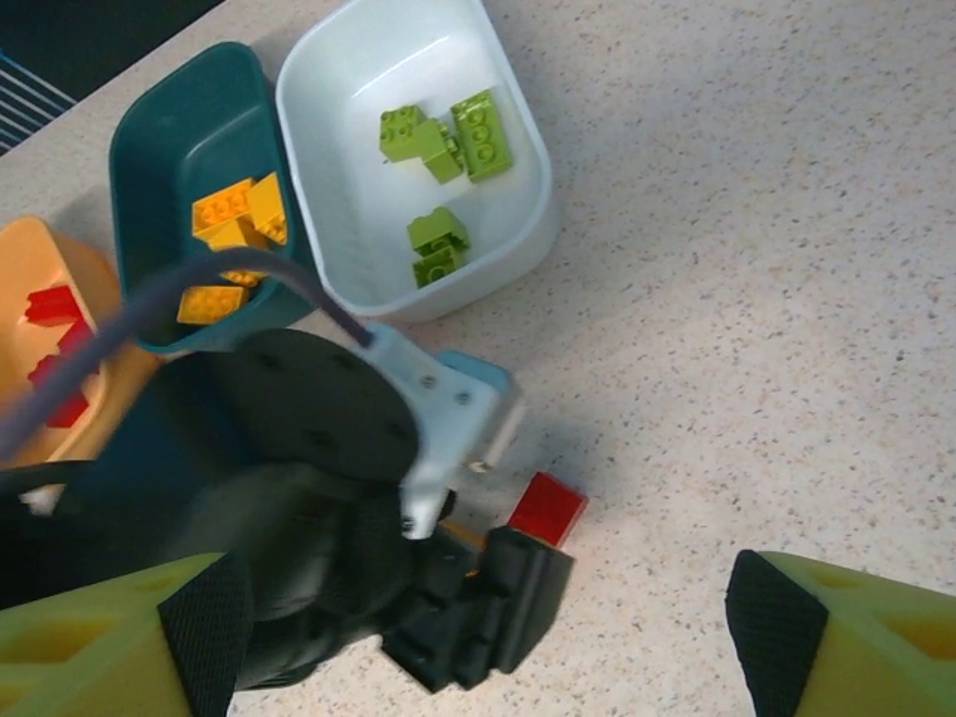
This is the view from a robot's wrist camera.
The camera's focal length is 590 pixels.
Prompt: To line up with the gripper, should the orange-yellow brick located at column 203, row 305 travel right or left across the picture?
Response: right

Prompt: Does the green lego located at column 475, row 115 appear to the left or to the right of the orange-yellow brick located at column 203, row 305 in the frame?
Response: right

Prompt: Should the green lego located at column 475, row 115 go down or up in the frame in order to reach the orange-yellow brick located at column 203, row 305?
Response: down

